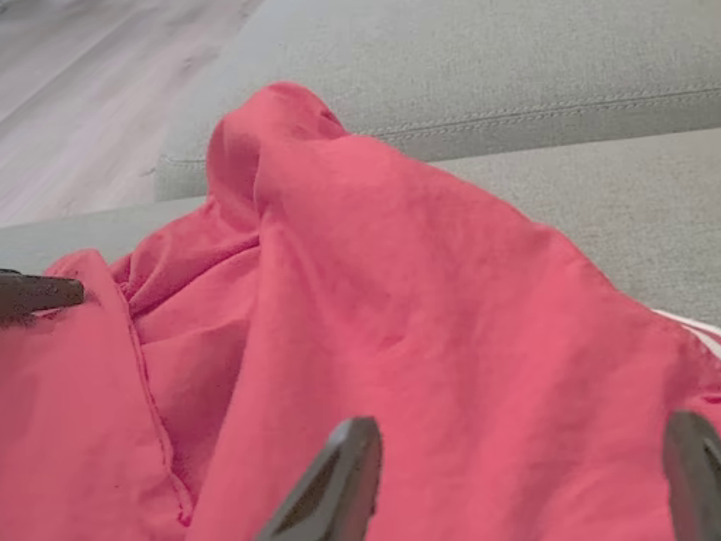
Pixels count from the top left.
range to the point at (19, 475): 240 mm.
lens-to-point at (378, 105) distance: 566 mm.
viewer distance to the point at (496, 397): 220 mm.
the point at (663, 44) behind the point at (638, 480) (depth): 343 mm.
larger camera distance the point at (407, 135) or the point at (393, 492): The point at (407, 135).
